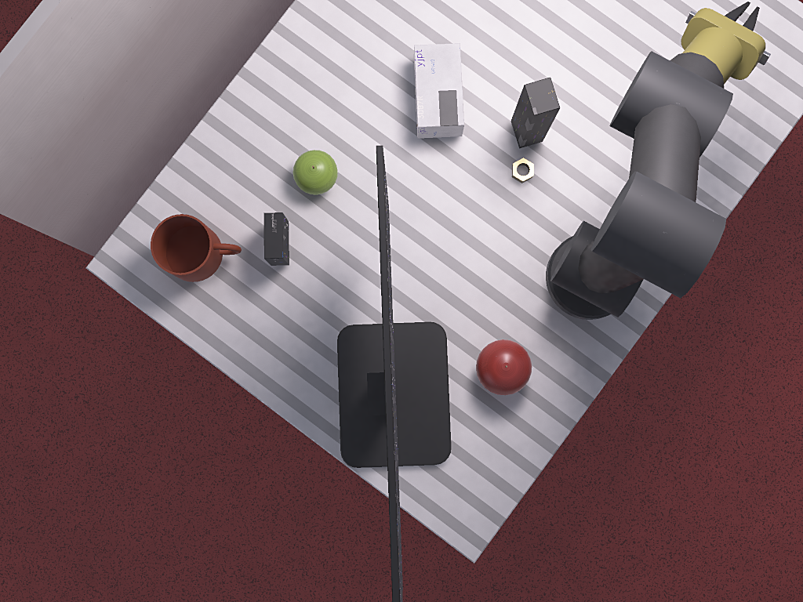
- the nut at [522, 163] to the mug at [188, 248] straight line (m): 0.54
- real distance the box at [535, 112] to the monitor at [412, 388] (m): 0.46
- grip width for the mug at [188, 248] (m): 0.11
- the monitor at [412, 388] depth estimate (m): 1.68
